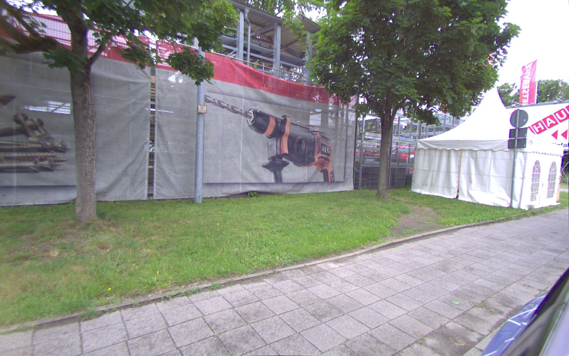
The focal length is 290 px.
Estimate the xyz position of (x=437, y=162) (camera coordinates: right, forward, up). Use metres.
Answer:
(6.60, 12.38, 0.48)

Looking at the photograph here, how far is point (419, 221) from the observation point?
7.11 m

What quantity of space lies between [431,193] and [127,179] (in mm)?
11353

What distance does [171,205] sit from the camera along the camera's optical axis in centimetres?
726

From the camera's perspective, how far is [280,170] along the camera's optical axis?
10.1 meters

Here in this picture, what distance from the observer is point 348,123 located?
1191 cm

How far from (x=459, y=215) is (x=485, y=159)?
4523 millimetres

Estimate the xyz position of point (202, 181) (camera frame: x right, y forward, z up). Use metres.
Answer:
(-2.27, 8.54, -0.20)

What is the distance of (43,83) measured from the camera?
6.32 meters

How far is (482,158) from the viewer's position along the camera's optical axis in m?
11.0

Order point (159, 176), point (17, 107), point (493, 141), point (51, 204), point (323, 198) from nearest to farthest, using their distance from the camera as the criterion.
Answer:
1. point (17, 107)
2. point (51, 204)
3. point (159, 176)
4. point (323, 198)
5. point (493, 141)

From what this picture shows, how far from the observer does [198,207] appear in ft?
23.4

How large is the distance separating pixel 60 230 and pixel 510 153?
12901mm

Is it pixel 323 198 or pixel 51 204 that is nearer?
pixel 51 204

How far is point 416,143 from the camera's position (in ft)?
43.0

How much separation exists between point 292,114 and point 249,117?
1.76 m

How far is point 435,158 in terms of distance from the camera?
12472 millimetres

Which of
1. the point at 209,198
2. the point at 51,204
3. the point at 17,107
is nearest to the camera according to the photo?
the point at 17,107

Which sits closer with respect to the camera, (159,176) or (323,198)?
(159,176)

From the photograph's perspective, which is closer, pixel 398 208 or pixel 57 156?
pixel 57 156

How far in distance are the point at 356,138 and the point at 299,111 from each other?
3201mm

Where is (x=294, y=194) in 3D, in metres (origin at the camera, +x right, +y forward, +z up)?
(0.47, 9.96, -0.64)

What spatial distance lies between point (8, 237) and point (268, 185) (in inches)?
259
